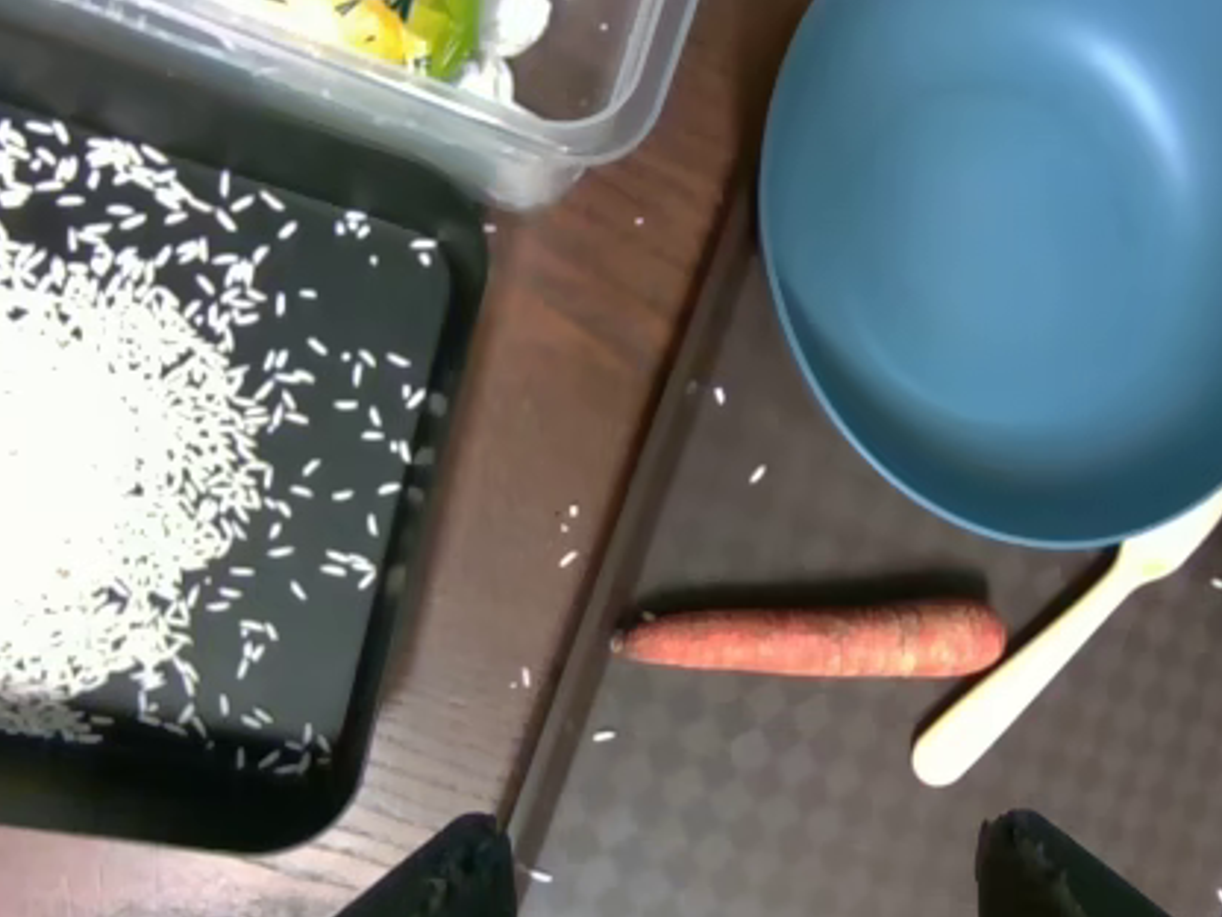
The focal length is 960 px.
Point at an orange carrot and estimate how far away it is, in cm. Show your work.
Position in the image: (929, 639)
Edge pixels: (615, 639), (1003, 639)
Size in pixels = 1003 - 615 = 388 px
True size ≈ 13.1 cm
Depth = focal length × true size / size in pixels = 960 × 13.1 / 388 = 32.4 cm
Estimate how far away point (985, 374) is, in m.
0.338
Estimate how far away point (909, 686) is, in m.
0.337
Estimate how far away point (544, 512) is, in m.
0.301
